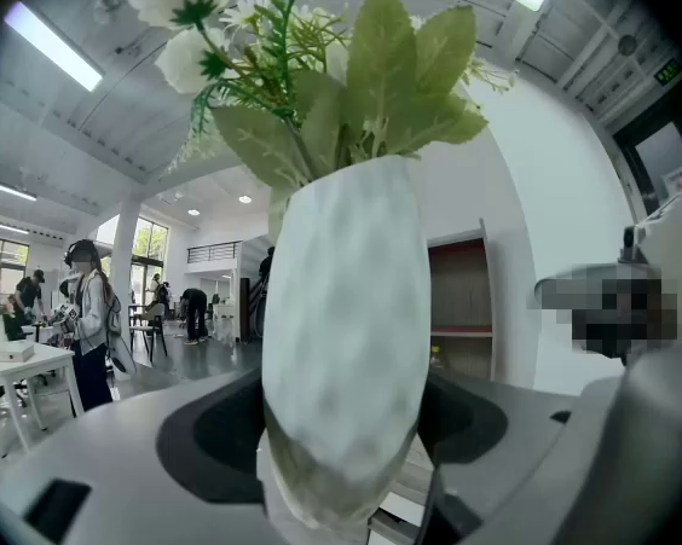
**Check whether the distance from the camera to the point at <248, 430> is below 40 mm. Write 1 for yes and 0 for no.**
0

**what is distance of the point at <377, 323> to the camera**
Somewhere near 58 mm.

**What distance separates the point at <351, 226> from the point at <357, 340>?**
Looks like 38 mm.

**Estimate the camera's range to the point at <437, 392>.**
61 mm.

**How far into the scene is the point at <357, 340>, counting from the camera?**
Roughly 57 mm from the viewpoint.

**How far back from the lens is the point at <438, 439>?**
52 mm from the camera.

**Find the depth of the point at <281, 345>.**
61 mm, roughly.

